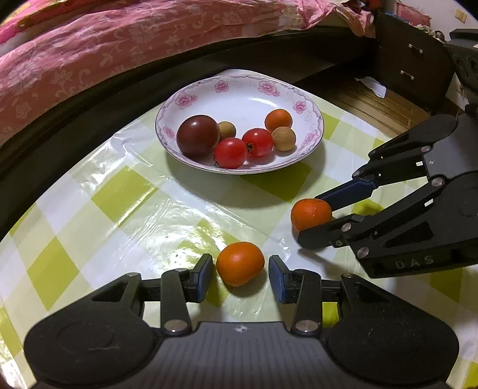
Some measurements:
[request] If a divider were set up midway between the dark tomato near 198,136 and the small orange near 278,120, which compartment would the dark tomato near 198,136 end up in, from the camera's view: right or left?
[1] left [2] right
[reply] 1
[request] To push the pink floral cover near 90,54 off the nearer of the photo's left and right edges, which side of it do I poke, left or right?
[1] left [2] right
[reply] 2
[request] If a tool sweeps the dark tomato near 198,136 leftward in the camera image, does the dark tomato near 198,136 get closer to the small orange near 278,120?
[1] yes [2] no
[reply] 2
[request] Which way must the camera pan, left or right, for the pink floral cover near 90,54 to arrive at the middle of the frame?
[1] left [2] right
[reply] 1
